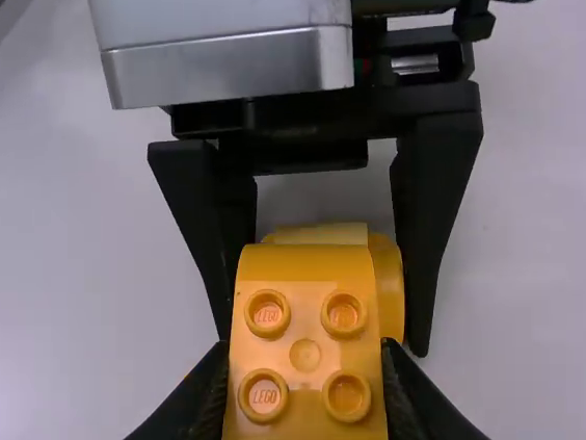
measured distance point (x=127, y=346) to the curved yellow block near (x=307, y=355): 10.9 cm
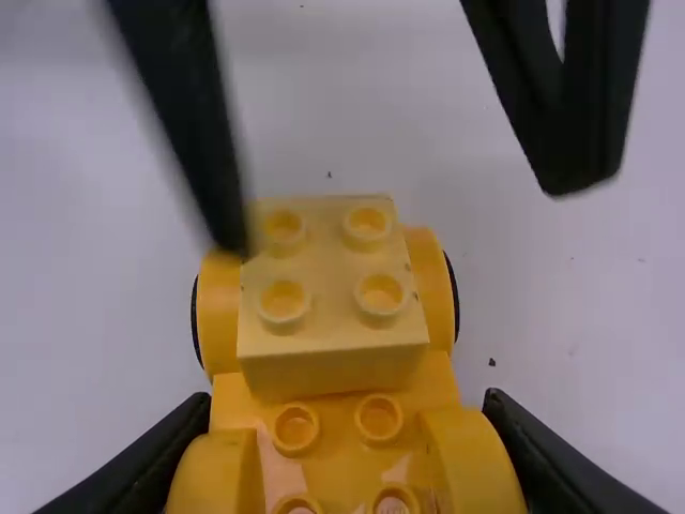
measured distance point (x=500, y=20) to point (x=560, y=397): 8.8 cm
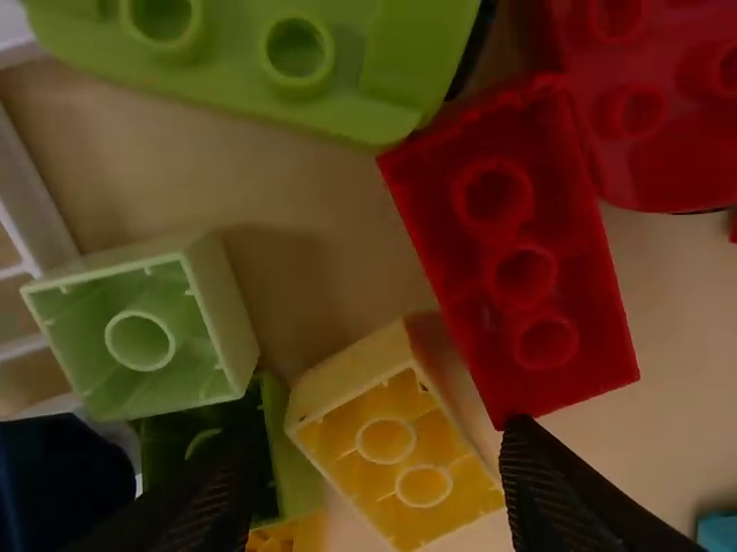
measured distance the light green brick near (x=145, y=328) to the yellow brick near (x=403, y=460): 6.4 cm
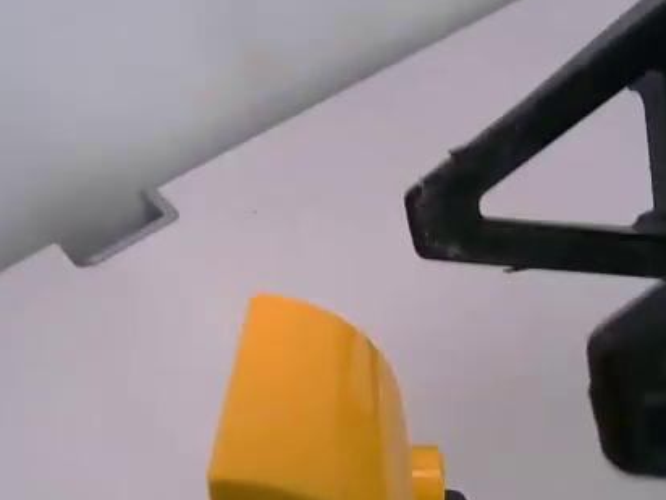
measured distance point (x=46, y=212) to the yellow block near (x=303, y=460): 37.2 cm
